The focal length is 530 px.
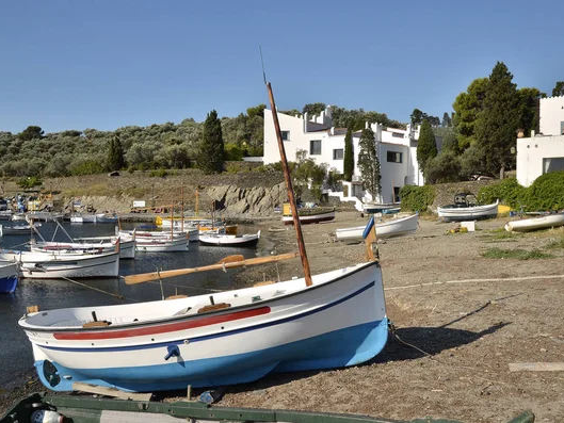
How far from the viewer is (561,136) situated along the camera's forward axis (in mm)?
34665

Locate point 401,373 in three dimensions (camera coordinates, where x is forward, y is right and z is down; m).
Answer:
(8.35, 1.87, 2.54)

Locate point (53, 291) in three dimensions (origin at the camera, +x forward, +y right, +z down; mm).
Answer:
(22873, -9777, 3427)

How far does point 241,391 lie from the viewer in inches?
346

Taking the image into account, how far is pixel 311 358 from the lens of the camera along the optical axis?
891 cm

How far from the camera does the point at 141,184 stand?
74684 mm

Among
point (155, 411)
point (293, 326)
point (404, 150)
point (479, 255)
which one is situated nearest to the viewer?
point (155, 411)

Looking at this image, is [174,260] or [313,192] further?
[313,192]

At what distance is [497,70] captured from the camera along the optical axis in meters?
47.1

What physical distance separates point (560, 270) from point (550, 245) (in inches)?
199

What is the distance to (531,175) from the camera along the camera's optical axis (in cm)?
3617

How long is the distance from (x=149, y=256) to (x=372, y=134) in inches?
1231

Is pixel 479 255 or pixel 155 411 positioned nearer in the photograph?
pixel 155 411

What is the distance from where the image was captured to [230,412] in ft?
19.3

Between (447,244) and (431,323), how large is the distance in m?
14.0

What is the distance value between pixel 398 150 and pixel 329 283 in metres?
54.2

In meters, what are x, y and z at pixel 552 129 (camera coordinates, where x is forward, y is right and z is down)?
(37.51, 19.08, -5.78)

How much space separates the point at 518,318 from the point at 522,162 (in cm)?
2885

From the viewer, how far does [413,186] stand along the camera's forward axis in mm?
48902

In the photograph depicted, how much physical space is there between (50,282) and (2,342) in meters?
10.6

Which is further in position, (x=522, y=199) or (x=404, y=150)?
(x=404, y=150)

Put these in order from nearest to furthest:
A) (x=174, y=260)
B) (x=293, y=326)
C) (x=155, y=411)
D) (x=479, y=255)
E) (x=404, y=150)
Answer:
(x=155, y=411), (x=293, y=326), (x=479, y=255), (x=174, y=260), (x=404, y=150)

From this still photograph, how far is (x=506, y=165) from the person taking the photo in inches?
1940
